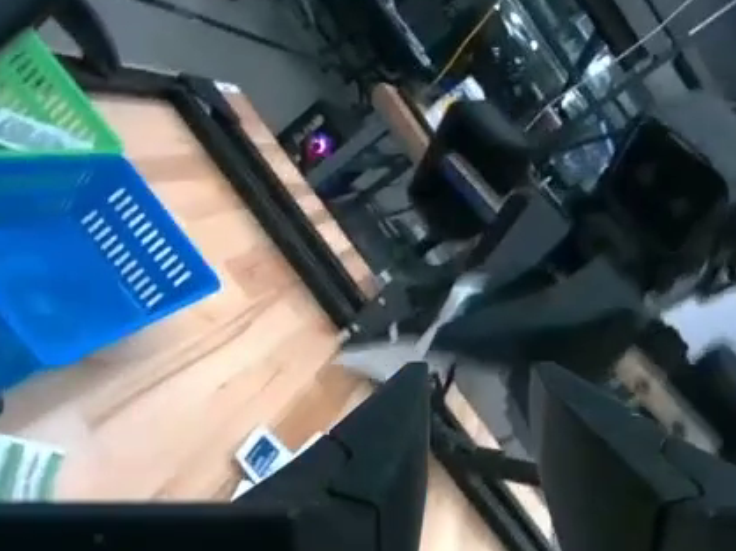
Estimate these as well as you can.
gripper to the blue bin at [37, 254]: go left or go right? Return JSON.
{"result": "left"}
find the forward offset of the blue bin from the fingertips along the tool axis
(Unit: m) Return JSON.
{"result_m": 0.237}
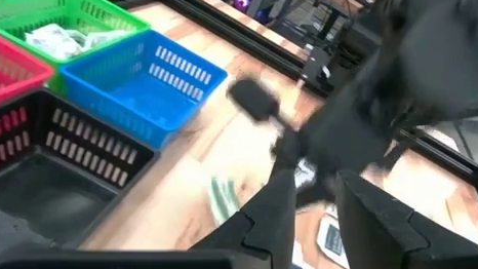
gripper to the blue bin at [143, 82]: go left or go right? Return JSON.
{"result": "left"}
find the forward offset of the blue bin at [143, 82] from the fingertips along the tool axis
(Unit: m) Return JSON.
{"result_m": 0.311}
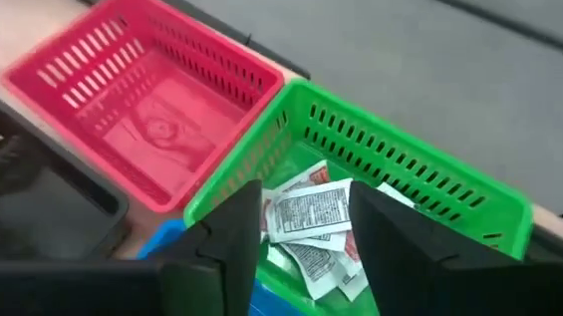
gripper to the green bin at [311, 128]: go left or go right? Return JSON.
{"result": "right"}
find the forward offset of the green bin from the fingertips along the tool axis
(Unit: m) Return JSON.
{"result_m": 0.120}
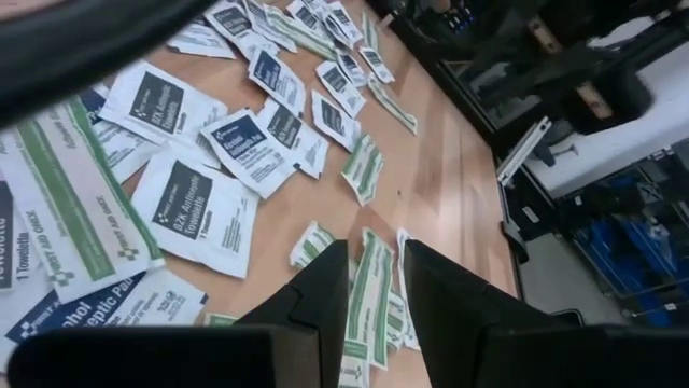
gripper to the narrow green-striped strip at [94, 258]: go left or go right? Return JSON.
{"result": "left"}
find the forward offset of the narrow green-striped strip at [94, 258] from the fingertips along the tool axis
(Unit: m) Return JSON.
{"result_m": 0.009}
